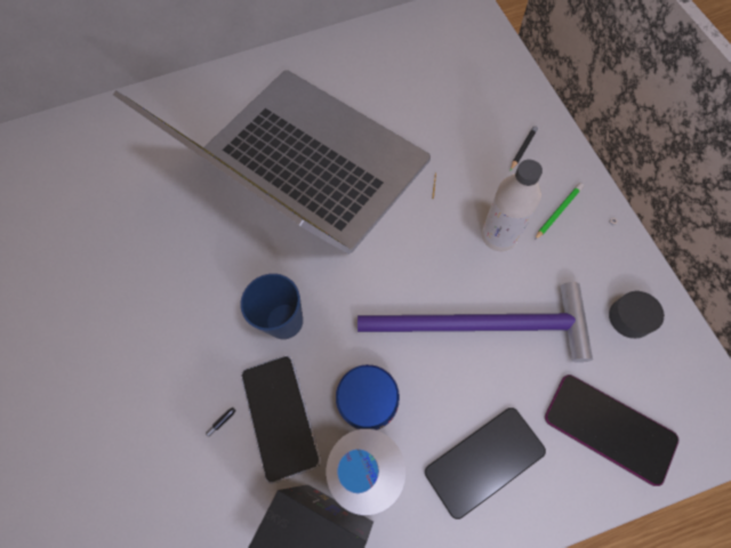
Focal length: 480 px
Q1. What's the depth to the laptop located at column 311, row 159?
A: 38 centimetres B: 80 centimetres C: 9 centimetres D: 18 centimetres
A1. B: 80 centimetres

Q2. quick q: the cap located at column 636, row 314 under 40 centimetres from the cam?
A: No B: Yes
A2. A: No

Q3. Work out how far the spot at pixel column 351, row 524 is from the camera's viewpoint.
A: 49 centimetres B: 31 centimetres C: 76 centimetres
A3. A: 49 centimetres

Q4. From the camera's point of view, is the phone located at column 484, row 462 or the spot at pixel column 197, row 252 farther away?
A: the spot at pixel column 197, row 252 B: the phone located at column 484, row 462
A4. A: the spot at pixel column 197, row 252

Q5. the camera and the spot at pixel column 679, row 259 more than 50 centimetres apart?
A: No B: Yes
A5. B: Yes

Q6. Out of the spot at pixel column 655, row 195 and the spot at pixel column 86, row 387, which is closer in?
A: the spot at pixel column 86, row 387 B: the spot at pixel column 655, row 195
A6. A: the spot at pixel column 86, row 387

